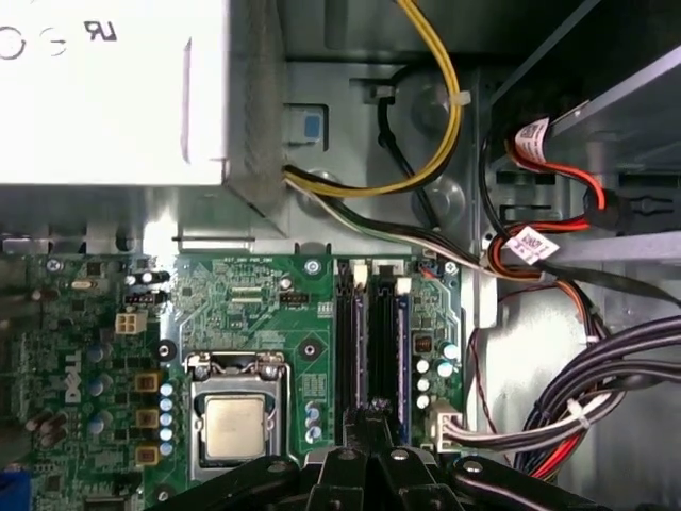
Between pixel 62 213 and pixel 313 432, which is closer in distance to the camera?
pixel 62 213

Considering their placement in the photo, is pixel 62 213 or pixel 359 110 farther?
pixel 359 110

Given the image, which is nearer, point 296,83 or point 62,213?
point 62,213

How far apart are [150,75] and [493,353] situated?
0.723 feet

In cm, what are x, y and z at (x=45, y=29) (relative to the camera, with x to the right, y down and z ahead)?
(-5.5, -4.3, 7.8)

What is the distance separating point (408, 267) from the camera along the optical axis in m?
0.223

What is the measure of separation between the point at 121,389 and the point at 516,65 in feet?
0.895

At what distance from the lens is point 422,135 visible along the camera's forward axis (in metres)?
0.236

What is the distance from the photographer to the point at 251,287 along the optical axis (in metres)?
0.219

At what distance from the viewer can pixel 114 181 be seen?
78 millimetres

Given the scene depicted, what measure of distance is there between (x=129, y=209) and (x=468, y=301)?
17.8 centimetres

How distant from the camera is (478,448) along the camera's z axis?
186 mm

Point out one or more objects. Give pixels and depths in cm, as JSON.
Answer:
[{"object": "processor socket", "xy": [235, 421], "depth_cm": 21.2}]

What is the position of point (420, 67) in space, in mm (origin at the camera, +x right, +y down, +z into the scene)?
(45, -107, 233)

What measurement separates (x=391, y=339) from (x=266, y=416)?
7.4 centimetres

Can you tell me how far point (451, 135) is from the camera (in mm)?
167

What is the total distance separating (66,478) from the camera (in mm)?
213

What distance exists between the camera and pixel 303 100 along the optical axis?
23.3cm
